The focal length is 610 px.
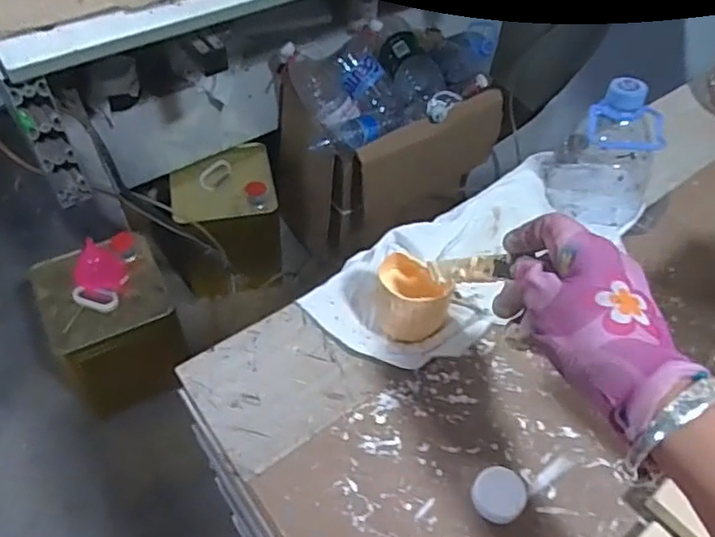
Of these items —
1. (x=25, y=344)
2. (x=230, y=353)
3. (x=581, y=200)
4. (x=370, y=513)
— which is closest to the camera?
(x=370, y=513)

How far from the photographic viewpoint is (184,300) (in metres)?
1.59

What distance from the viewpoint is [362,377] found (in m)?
0.50

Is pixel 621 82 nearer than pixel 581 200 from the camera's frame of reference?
Yes

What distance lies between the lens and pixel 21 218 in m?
1.77

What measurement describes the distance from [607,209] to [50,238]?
5.259ft

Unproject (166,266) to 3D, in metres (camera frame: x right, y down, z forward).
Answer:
(-0.488, -0.005, 1.565)

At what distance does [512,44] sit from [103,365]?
146.0 centimetres

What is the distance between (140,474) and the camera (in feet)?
4.25

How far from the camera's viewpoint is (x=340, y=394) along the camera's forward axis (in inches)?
19.21

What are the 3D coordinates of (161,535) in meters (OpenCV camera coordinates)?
(-0.396, 0.540, 1.238)

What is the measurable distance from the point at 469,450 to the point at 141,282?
39.41 inches

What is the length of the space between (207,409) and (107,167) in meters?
0.73

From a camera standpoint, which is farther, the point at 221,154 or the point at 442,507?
the point at 221,154

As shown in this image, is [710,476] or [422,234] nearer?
[710,476]

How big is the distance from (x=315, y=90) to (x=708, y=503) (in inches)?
51.11

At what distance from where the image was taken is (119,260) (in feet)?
4.25

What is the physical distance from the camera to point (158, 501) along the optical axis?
4.161ft

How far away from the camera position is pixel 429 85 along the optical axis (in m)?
1.44

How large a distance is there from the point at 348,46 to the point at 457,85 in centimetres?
29.1

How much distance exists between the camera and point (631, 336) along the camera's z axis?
0.29 metres

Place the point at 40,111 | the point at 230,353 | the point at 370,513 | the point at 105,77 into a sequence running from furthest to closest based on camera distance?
1. the point at 105,77
2. the point at 40,111
3. the point at 230,353
4. the point at 370,513

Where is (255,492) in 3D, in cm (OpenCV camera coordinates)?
(-7.2, 15.9, 43.3)
